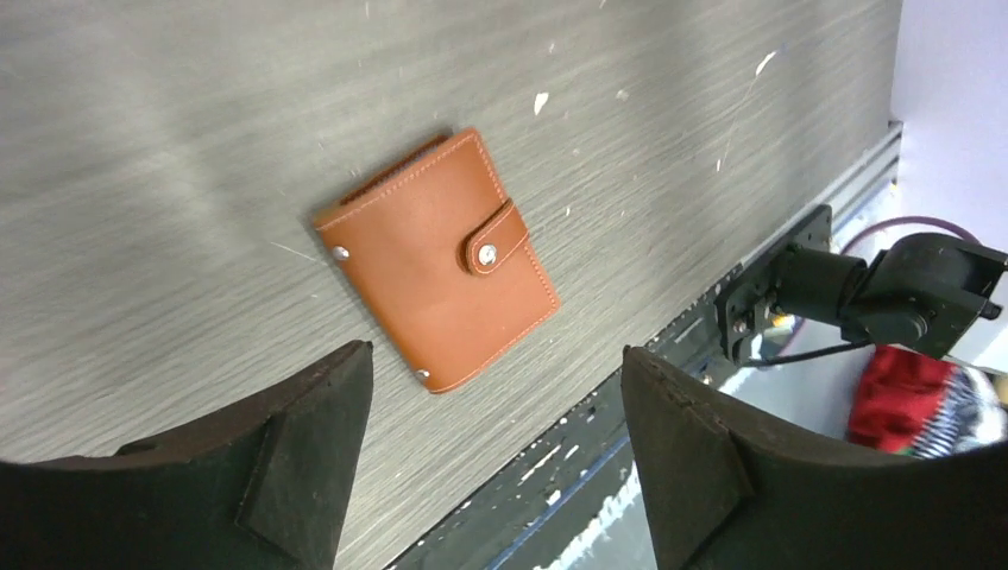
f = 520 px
(1) I'm about to grab the card holder. How wide is it?
Solution: The card holder: about 82 millimetres.
